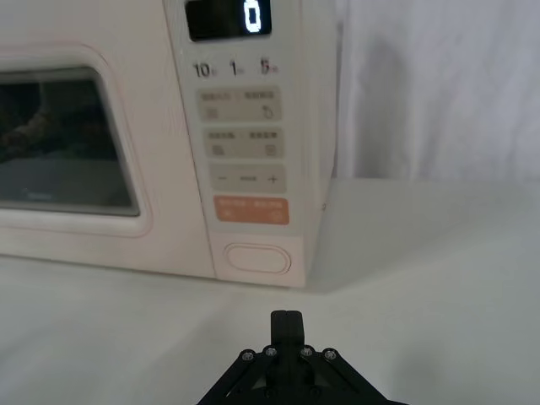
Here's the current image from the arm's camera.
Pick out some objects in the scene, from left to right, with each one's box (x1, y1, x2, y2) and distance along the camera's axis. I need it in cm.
- white microwave oven: [0, 0, 337, 286], 23.7 cm
- white curtain: [335, 0, 540, 181], 49.0 cm

